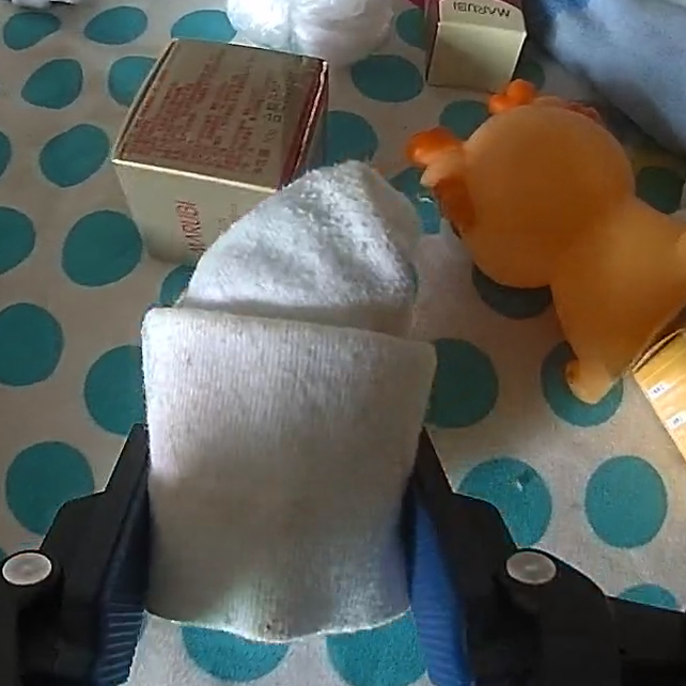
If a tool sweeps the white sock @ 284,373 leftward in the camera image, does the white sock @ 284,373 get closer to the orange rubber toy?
no

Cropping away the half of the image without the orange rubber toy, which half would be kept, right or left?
right

